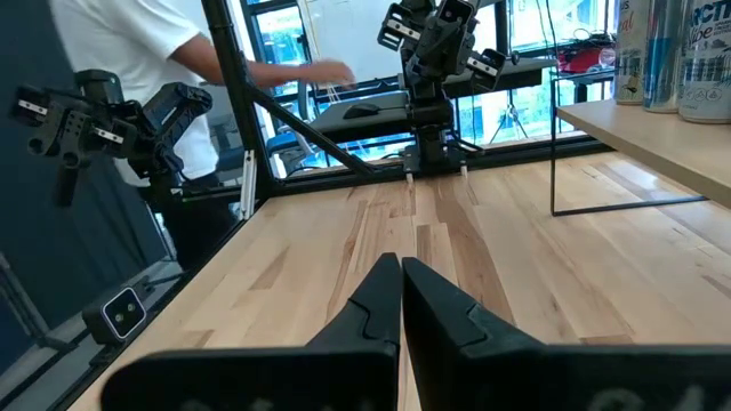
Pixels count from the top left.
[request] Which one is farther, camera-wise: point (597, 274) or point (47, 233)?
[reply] Point (47, 233) is further.
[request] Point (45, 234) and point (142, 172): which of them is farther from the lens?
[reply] It would be point (45, 234).
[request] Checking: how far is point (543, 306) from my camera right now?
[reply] Roughly 1.1 ft from the viewpoint.
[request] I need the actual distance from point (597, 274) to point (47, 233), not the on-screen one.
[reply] Looks like 8.4 ft.
